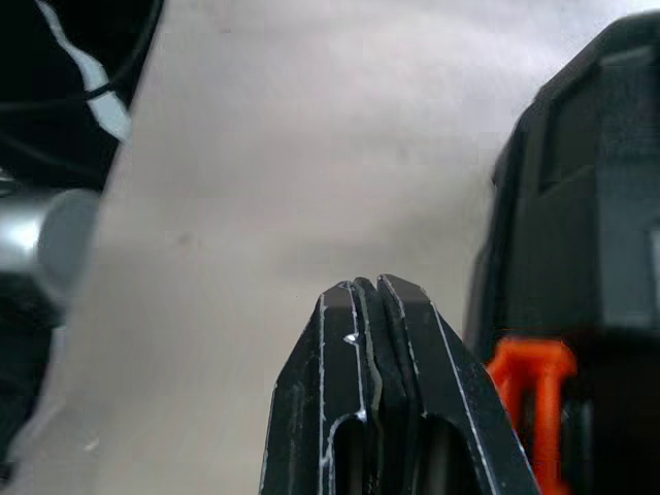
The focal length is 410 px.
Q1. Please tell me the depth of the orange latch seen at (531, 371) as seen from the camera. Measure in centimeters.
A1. About 8.1 cm.

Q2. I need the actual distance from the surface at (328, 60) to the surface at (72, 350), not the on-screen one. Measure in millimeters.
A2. ~155 mm

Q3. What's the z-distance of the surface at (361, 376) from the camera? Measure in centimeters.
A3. 6.1 cm, roughly.

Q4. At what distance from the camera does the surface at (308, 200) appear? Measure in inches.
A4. About 6.1 in from the camera.

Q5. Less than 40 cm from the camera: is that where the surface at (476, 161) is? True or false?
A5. True

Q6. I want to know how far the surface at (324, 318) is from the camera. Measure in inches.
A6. 2.8 in, roughly.

